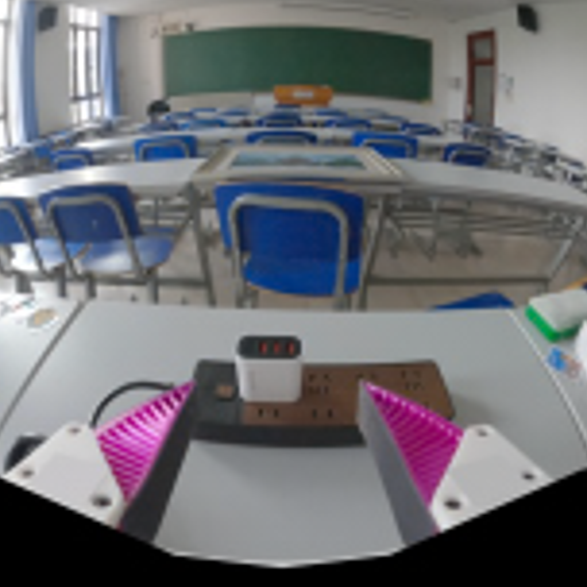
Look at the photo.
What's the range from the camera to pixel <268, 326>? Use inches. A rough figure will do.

16 inches

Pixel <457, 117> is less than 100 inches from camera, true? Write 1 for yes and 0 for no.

0

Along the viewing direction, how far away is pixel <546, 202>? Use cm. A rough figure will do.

94 centimetres

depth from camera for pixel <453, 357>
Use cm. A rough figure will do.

35 centimetres

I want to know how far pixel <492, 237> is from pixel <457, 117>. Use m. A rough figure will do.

4.92 metres

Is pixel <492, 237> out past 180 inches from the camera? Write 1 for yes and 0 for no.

0

